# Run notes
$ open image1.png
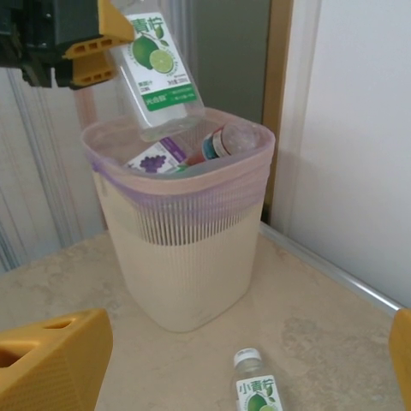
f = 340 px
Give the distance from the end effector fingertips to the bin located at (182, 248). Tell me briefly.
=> Measured from the fingertips, the bin located at (182, 248) is 379mm away.
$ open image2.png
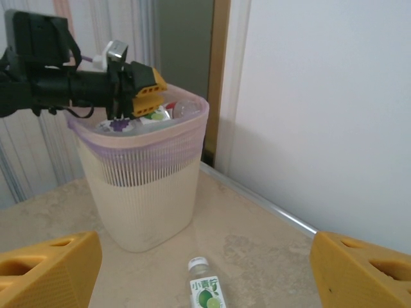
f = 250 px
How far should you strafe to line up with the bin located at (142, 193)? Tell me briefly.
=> The left/right gap between the gripper fingers and the bin located at (142, 193) measures 120mm left.
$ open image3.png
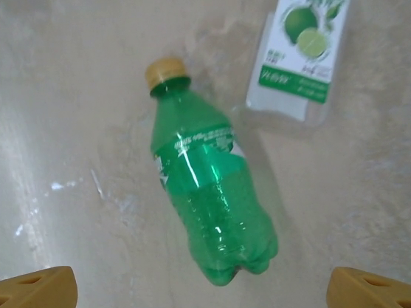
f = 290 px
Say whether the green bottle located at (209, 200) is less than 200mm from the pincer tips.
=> Yes.
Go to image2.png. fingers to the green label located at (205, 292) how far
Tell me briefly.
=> The gap from the gripper tips to the green label located at (205, 292) is around 412mm.
